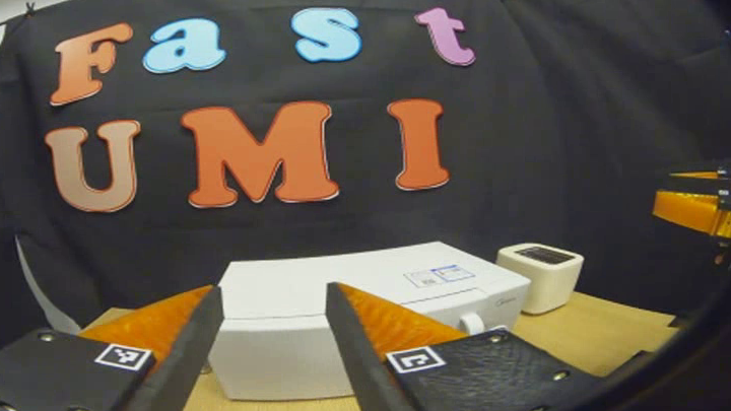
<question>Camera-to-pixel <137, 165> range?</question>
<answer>Its depth is about 68.4 cm.</answer>
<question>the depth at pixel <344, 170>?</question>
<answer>About 82.6 cm from the camera.</answer>
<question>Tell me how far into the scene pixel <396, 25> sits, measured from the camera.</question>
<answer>That's 80.4 cm.</answer>
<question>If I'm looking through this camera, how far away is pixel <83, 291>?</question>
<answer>Pixel <83, 291> sits about 73.4 cm away.</answer>
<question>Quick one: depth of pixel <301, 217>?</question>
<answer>Maybe 83.3 cm.</answer>
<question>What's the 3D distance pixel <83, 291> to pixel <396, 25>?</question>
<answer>Roughly 137.7 cm in a straight line.</answer>
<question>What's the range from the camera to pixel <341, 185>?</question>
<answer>Close to 83.2 cm.</answer>
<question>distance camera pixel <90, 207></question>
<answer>67.2 cm or so.</answer>
